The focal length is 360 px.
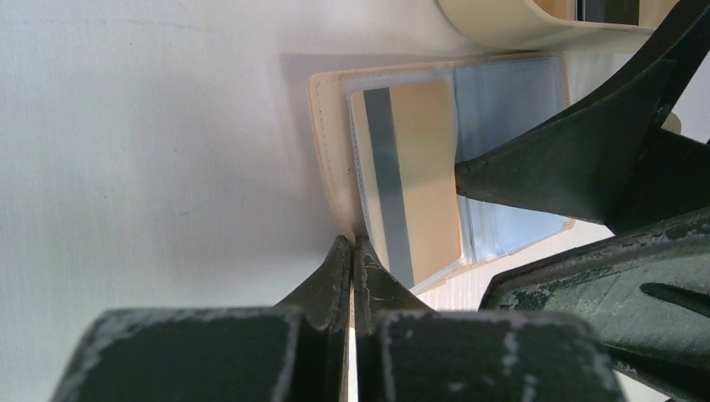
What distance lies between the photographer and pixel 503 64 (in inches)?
6.93

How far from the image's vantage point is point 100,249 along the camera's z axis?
113 mm

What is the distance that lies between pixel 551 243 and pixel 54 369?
0.786 ft

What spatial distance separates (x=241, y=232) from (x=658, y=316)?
4.97 inches

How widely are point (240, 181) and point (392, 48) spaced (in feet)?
0.28

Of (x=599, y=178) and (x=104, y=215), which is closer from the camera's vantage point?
(x=104, y=215)

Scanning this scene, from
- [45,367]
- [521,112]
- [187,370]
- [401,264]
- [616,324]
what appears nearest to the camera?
[187,370]

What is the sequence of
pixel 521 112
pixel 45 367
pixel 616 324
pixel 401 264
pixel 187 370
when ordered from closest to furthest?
pixel 187 370, pixel 616 324, pixel 45 367, pixel 401 264, pixel 521 112

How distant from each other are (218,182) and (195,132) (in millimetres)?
18

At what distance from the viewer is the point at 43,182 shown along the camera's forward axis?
105 millimetres

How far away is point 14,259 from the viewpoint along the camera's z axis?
10.4cm

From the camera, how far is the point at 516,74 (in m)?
0.18

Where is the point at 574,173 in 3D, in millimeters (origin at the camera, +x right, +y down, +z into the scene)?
(98, -13, 160)

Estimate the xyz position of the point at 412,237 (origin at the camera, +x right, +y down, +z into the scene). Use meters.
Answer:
(0.024, 0.015, 0.157)

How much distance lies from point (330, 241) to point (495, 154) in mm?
83

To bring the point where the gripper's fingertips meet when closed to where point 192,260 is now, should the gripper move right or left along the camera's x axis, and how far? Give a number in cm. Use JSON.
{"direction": "left", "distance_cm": 5.6}

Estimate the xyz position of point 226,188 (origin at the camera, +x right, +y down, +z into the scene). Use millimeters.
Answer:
(-47, -5, 129)

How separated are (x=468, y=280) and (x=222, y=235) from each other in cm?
12.5

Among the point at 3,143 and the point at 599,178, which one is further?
the point at 599,178

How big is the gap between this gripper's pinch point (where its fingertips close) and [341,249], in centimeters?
2.3

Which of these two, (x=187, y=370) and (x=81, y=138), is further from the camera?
(x=81, y=138)

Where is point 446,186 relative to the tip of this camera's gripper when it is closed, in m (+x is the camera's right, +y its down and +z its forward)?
(0.043, -0.025, 0.016)

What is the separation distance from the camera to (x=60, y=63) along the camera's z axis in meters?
0.10

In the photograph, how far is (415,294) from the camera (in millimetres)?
164

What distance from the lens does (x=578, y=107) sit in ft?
0.49

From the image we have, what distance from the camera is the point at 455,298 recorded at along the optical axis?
0.607 ft

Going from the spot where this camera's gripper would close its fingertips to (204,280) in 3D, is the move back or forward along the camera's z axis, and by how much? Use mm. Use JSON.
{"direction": "back", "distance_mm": 21}
